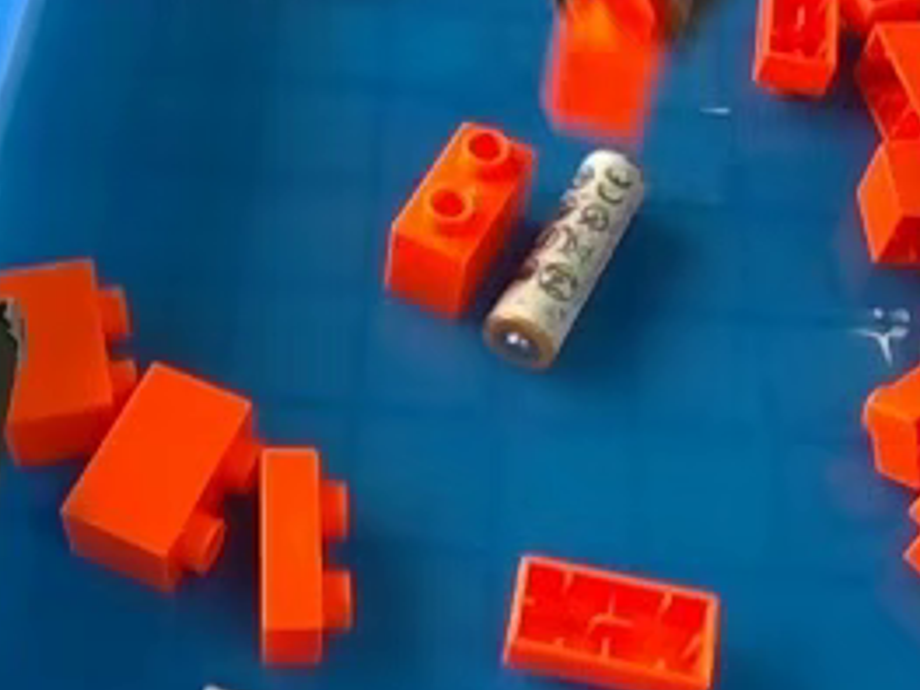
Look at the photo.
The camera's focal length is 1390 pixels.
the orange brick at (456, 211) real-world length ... 3.5 cm
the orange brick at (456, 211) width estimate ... 1.9 cm
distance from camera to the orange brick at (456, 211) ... 24.1 cm
